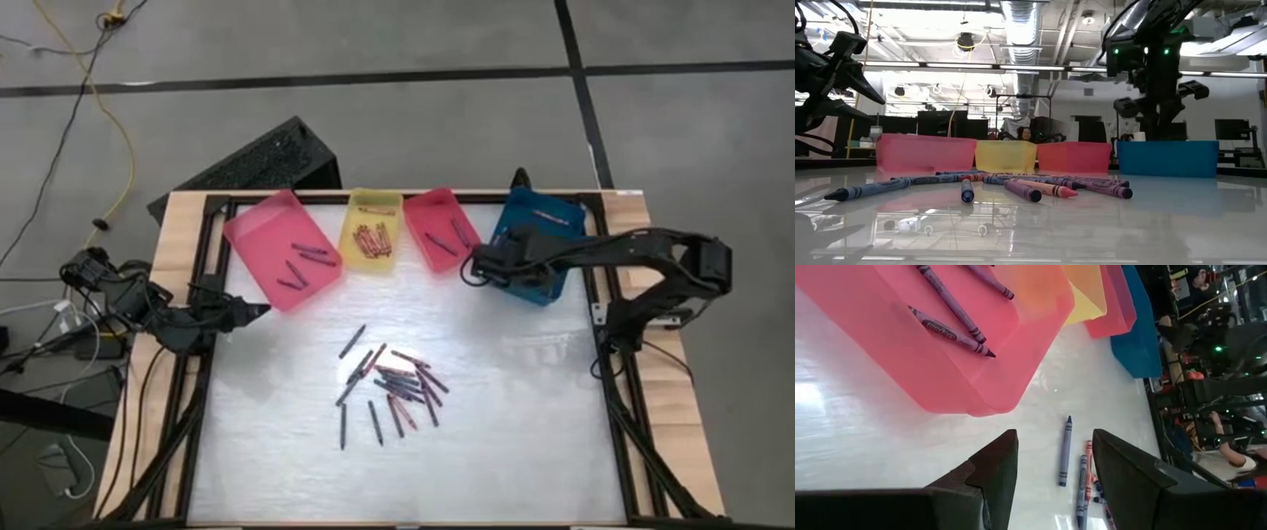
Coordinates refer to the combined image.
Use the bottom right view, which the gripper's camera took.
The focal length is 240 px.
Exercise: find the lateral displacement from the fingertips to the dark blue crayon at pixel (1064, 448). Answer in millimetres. 29 millimetres right
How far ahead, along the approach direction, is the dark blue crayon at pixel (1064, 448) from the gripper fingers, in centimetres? About 17 centimetres
